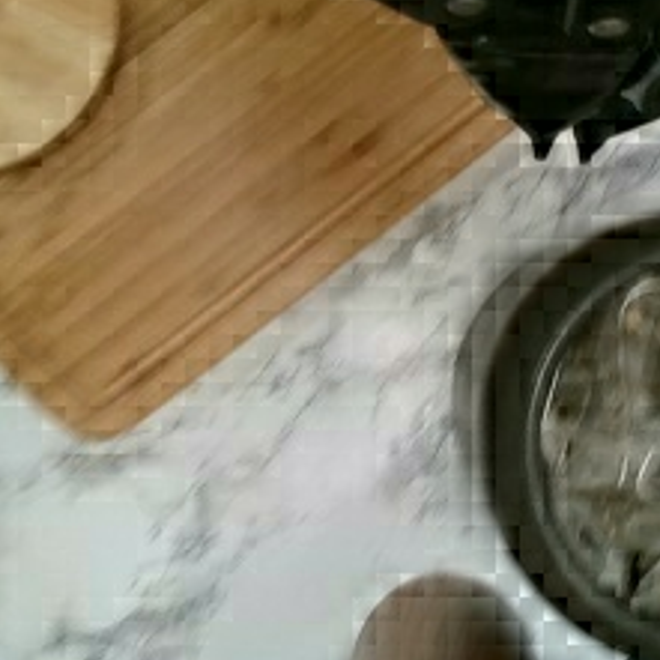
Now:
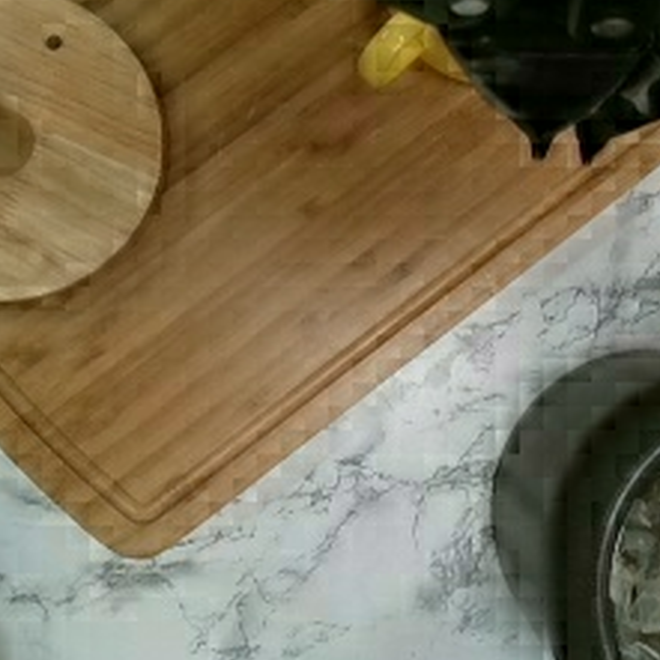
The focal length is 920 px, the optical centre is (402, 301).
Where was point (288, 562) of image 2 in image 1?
[246, 450]
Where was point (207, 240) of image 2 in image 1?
[161, 120]
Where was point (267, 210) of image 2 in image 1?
[221, 89]
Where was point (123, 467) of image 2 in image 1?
[80, 348]
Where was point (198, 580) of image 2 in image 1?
[155, 469]
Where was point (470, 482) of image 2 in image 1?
[430, 371]
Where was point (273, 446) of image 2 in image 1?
[228, 328]
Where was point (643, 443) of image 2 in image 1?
[576, 296]
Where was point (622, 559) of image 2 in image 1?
[555, 417]
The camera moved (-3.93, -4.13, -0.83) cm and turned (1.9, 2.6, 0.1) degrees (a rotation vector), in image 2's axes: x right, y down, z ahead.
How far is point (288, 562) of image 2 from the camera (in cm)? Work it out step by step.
Match in image 1: (246, 450)
Lens distortion: small
With the camera's turn undone = (246, 450) rotated by (-1.9, -2.6, -0.1) degrees = (202, 483)
Disparity in x = 202 - 288 = -86 px
Pixels from centre = 202 - 402 = -200 px
Depth = (focal length · move right - pixels from centre · move ahead) / disparity = (920 · (-3.93) - (-200) · (-0.83)) / (-86) = (-3615.6 - 166) / (-86) = -3781.6 / (-86) = 44.0 cm
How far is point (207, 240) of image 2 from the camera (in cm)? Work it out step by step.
Match in image 1: (161, 120)
Lens distortion: small
With the camera's turn undone = (161, 120) rotated by (-1.9, -2.6, -0.1) degrees = (117, 150)
Disparity in x = 117 - 207 = -90 px
Pixels from centre = 117 - 402 = -285 px
Depth = (focal length · move right - pixels from centre · move ahead) / disparity = (920 · (-3.93) - (-285) · (-0.83)) / (-90) = (-3615.6 - 236.55) / (-90) = -3852.15 / (-90) = 42.8 cm
